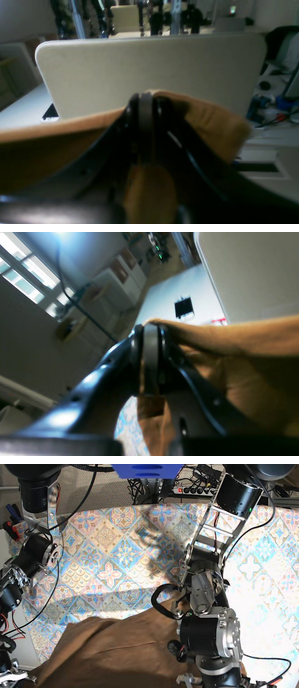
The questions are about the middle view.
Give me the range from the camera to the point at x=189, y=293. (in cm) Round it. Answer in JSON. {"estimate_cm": 120}
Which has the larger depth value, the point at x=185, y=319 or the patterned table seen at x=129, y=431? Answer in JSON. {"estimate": "point at x=185, y=319"}
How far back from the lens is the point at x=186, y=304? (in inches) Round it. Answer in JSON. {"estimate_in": 44}
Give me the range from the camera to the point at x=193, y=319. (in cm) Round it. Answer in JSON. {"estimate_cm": 96}
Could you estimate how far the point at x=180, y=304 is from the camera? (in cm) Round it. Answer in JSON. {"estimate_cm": 117}
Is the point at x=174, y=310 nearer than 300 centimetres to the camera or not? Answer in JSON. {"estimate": true}
